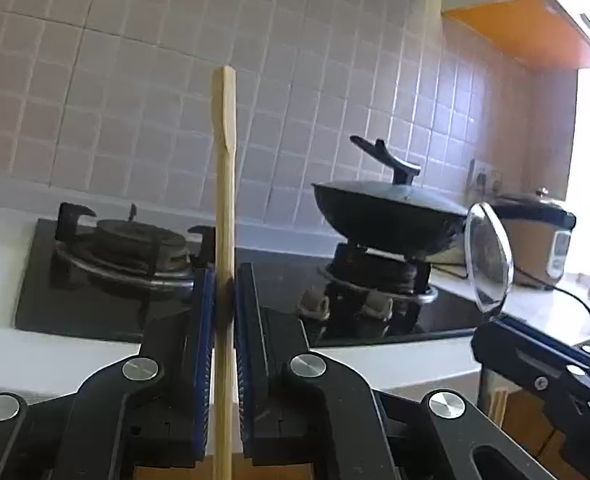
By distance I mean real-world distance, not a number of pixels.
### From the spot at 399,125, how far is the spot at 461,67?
12.1 inches.

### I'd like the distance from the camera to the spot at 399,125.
42.3 inches.

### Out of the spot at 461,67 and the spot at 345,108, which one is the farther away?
The spot at 461,67.

